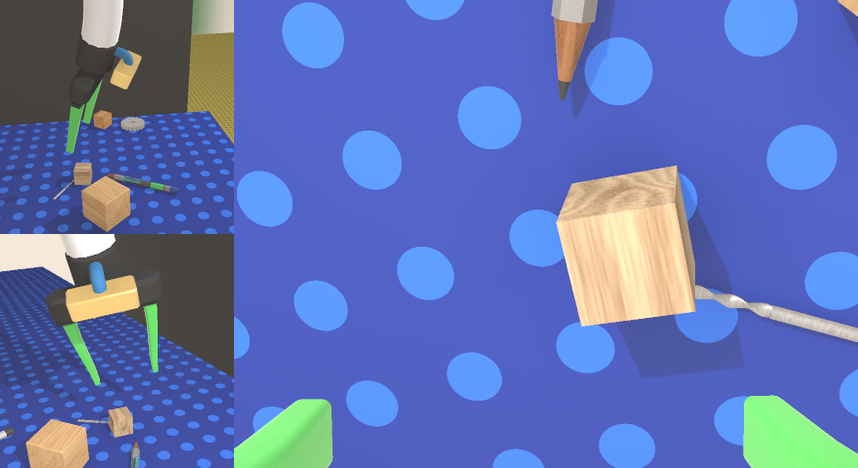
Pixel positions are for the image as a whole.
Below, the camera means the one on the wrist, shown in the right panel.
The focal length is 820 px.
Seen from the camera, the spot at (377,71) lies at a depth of 22.2 cm.
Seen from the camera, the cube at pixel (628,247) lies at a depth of 19.8 cm.
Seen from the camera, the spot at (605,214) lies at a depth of 19.6 cm.
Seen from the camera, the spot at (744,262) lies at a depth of 22.6 cm.
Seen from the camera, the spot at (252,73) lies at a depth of 22.8 cm.
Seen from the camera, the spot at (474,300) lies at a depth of 24.4 cm.
